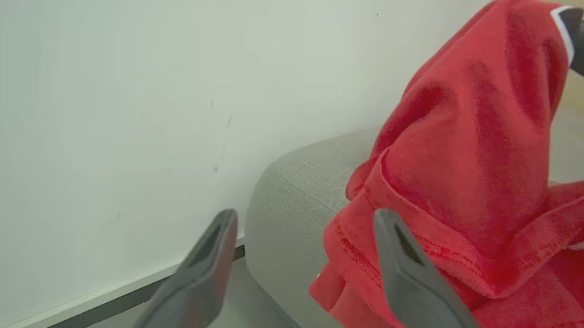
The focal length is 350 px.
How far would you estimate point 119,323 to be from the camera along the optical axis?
608 mm

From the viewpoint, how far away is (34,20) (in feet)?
1.41

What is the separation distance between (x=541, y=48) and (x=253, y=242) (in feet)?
1.58

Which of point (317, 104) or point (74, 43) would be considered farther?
point (317, 104)

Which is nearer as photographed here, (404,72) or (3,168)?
(3,168)

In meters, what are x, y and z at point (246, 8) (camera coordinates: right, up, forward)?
(-0.073, 0.253, 0.602)

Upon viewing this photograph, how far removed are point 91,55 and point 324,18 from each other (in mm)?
424

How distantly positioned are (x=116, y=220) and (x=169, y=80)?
259mm

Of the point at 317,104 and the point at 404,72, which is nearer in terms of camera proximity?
the point at 317,104

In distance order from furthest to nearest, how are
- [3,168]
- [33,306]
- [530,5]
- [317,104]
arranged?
[317,104] → [33,306] → [3,168] → [530,5]

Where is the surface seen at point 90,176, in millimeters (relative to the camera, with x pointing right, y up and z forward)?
(-311, -19, 542)

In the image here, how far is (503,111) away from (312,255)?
1.152ft

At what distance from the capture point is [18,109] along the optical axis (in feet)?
1.48

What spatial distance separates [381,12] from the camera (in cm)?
80.7

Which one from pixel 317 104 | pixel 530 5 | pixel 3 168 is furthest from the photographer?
pixel 317 104

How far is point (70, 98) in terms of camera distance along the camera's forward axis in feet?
1.60

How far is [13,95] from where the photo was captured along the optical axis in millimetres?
442

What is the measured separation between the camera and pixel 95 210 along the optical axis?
0.57 m

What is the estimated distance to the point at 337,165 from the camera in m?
0.56

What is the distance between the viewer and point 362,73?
2.823 ft

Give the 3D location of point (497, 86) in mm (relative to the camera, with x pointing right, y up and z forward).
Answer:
(102, 39, 173)

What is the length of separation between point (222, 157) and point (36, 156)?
303mm

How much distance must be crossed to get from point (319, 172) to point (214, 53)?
26.4 cm
